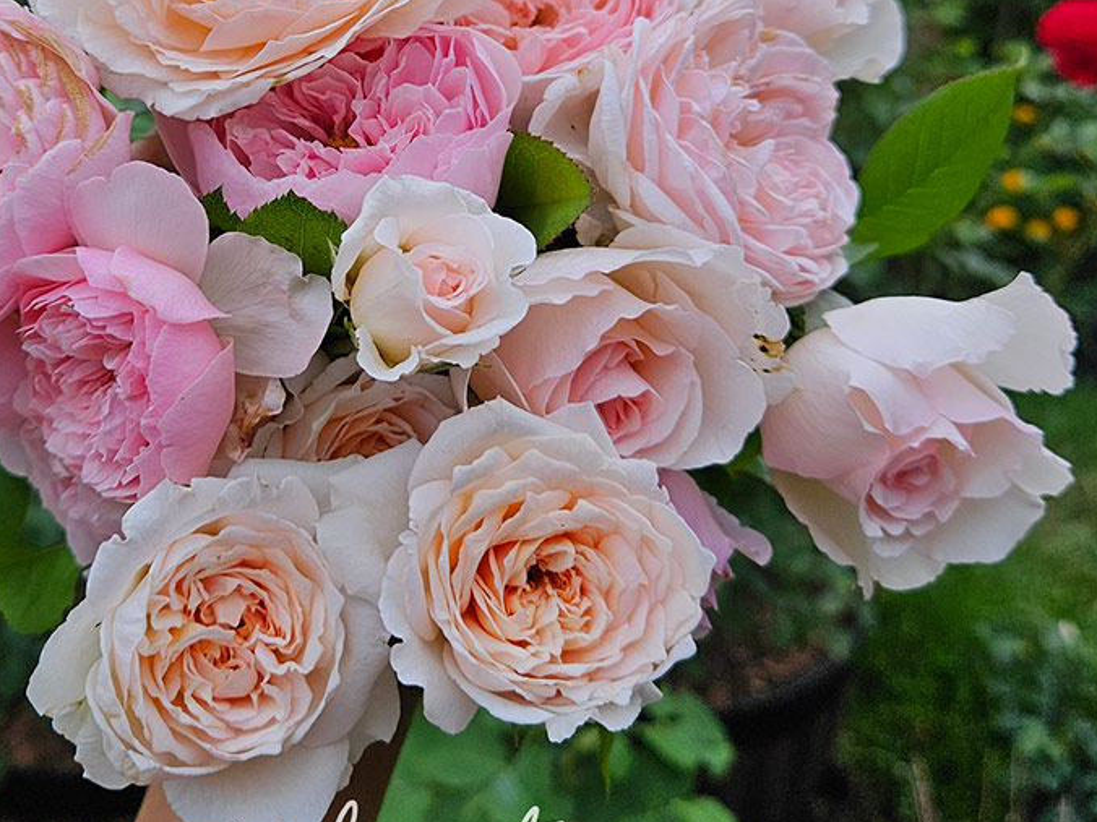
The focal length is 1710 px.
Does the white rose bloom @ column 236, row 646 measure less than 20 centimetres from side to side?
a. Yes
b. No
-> a
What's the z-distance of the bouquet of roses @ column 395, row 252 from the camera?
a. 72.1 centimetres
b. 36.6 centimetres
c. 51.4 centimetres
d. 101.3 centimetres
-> b
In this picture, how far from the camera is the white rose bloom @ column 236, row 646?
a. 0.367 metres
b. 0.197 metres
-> a
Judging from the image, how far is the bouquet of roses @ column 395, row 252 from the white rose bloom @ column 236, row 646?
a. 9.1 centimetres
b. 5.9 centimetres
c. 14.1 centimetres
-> a
